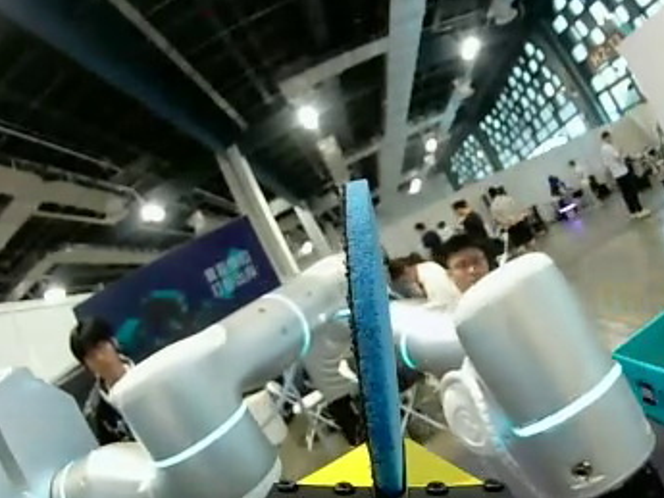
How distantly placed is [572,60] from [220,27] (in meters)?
6.075

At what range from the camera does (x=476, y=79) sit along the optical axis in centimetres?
733.9

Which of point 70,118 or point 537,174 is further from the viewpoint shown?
point 537,174

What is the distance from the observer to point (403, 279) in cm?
301.6

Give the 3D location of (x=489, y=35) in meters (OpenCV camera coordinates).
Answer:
(2.818, -4.194, 6.574)

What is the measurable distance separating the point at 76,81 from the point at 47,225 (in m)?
2.945

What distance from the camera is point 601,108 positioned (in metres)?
5.890

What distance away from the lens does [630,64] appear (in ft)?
14.499

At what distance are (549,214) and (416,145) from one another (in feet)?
9.379

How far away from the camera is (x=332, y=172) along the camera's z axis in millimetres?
7560

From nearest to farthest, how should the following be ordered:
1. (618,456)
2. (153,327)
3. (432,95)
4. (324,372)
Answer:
1. (618,456)
2. (153,327)
3. (324,372)
4. (432,95)

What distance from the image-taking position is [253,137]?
6.986m

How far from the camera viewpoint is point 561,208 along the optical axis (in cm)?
648.0

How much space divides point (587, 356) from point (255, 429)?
31.6 cm

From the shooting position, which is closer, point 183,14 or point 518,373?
point 518,373

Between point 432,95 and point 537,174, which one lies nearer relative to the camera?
point 537,174

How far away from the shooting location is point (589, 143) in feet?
20.331

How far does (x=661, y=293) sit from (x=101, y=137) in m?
7.196

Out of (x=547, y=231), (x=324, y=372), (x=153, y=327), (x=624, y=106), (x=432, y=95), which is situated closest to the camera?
(x=153, y=327)

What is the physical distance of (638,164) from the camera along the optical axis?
535.7cm

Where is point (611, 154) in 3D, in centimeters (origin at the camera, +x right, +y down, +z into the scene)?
(449.3, -171.0, 541.3)

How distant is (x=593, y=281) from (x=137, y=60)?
6.177 meters

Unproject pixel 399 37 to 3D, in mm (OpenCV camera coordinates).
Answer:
(952, -3427, 5823)
